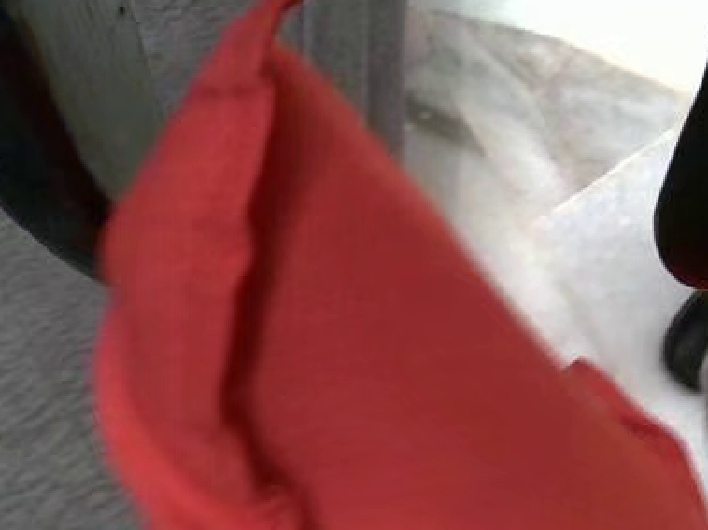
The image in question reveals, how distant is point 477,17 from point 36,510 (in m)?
0.571

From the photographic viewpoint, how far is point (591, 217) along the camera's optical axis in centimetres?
59.9

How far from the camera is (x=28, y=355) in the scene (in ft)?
0.580

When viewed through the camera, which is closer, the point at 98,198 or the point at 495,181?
the point at 98,198

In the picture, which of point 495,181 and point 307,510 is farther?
point 495,181

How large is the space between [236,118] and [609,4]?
63.1 cm

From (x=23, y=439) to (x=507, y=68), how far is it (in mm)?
543

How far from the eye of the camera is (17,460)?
172 millimetres

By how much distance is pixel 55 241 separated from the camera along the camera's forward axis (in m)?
0.076

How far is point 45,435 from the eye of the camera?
17.4cm

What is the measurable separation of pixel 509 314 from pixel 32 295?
0.134 meters

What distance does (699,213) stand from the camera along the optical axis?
8.8cm

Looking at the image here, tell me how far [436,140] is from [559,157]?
0.104 metres

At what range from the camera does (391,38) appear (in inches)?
11.33

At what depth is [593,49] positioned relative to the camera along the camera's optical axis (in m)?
0.618

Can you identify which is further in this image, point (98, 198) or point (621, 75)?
point (621, 75)

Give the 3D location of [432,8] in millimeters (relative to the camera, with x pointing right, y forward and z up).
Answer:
(69, 650, 223)

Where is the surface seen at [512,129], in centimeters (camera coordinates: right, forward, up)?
(13.4, 62.1, 11.3)

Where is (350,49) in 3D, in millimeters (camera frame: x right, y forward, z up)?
(-1, 253, 72)

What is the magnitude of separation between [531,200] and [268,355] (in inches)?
22.17

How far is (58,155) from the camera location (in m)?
0.066
